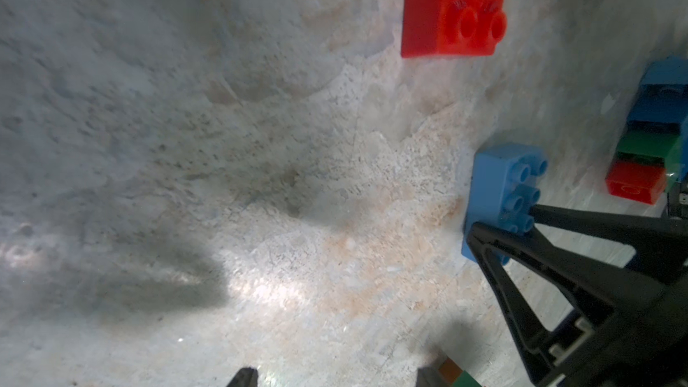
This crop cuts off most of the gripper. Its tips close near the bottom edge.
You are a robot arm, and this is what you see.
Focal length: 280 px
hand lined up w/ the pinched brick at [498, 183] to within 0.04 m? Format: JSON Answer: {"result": false}
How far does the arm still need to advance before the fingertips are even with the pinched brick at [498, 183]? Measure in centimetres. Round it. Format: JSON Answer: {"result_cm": 8}
